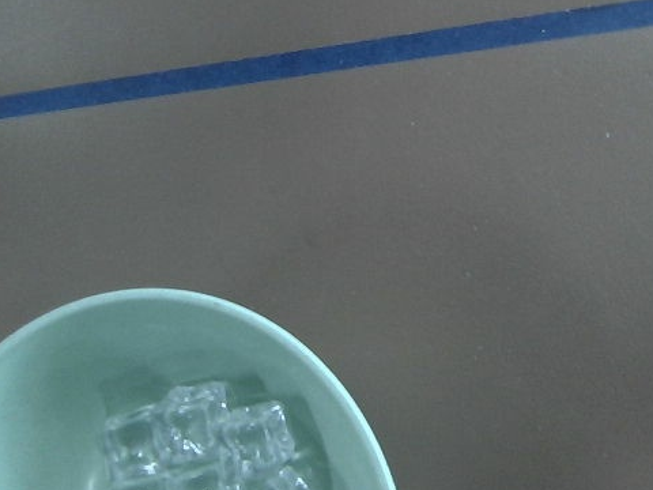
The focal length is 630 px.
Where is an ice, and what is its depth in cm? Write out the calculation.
Pixel: (257, 436)
Edges: (252, 406), (265, 472)
Size in the image = √((265 − 252)² + (472 − 406)²) = 67 px
Physical size ≈ 2.1 cm
Depth = focal length × physical size ÷ size in the image = 630 × 2.1 ÷ 67 = 19.7 cm
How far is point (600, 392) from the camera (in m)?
0.19
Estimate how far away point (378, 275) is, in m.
0.21
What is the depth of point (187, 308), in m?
0.19
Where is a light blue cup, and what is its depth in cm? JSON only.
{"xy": [7, 472], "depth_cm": 19.5}
